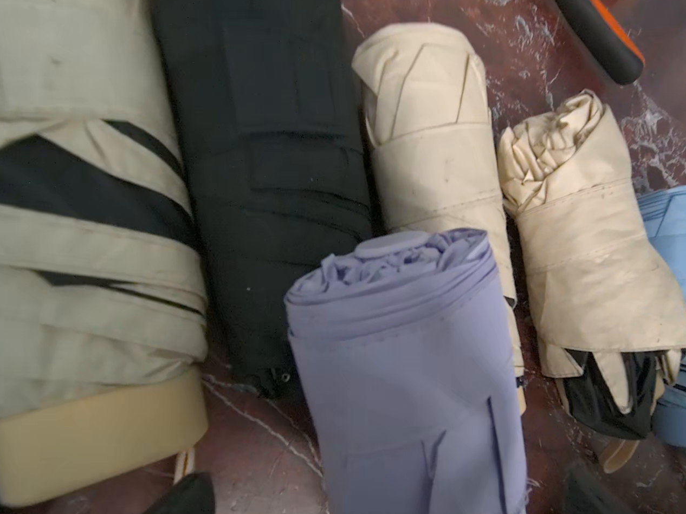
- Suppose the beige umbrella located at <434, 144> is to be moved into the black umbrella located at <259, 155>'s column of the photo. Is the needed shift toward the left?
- Yes.
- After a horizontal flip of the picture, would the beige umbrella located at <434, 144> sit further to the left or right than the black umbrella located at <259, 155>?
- Left.
